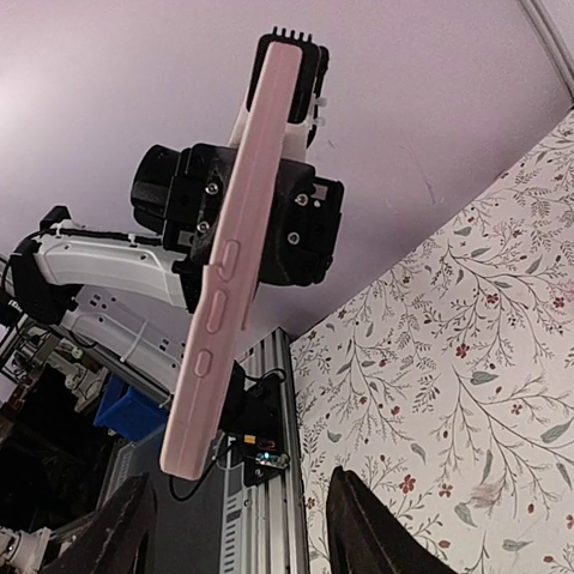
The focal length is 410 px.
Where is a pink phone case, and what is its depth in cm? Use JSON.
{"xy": [230, 275], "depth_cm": 10.9}
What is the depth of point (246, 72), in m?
0.55
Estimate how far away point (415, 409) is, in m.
0.42
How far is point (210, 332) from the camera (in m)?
0.11
